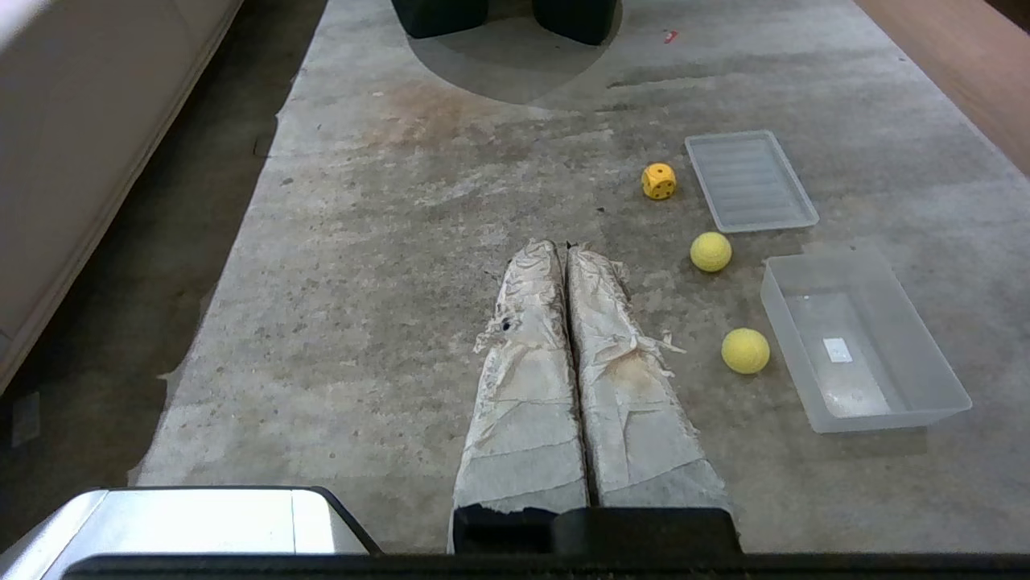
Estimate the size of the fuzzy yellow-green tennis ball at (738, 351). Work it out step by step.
Physical size: about 6.4 cm
Edges: (722, 351), (769, 351)
Apparent size = 769 - 722 = 47 px
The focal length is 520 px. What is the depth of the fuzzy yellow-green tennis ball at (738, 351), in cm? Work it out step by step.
Depth = focal length * physical size / apparent size = 520 * 6.4 / 47 = 70.8 cm
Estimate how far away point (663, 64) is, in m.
1.291
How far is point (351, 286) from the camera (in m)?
0.946
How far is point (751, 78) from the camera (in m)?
1.231
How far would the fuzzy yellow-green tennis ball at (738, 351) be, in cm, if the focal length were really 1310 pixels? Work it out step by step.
Depth = focal length * physical size / apparent size = 1310 * 6.4 / 47 = 178.4 cm
